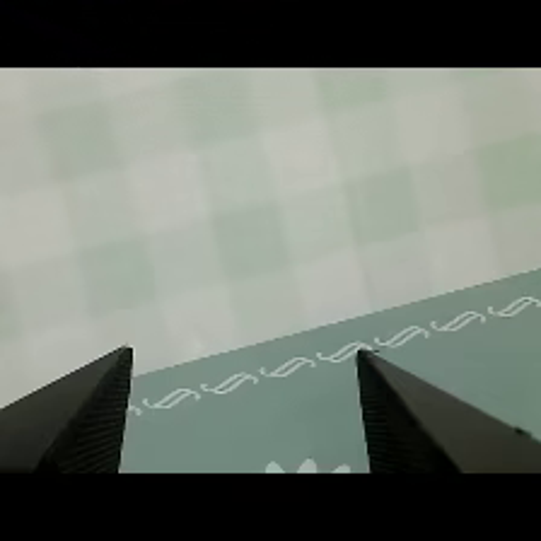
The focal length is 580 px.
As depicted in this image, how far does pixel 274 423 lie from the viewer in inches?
13.46

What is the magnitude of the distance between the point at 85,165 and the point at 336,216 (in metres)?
0.145

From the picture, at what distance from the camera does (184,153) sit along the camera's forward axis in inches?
12.92

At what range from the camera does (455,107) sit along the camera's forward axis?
1.101ft

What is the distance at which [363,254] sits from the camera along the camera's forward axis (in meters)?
0.339

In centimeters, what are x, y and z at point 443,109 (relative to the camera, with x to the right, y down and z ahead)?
(11.0, -9.8, 33.5)

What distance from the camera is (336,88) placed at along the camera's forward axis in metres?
0.331

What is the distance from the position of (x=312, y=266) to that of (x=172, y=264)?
0.081 m

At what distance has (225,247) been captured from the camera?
33.3 centimetres

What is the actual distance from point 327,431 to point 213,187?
15.8 cm

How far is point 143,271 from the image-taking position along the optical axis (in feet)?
1.086

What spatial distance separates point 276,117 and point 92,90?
0.103 metres

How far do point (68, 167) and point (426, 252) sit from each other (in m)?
0.211

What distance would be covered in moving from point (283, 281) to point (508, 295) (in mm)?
135

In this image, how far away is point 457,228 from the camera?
342 mm

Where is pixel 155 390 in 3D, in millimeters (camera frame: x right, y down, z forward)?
(-56, 64, 336)

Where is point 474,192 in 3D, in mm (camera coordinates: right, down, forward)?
(131, -52, 341)

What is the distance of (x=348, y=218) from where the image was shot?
1.106 feet
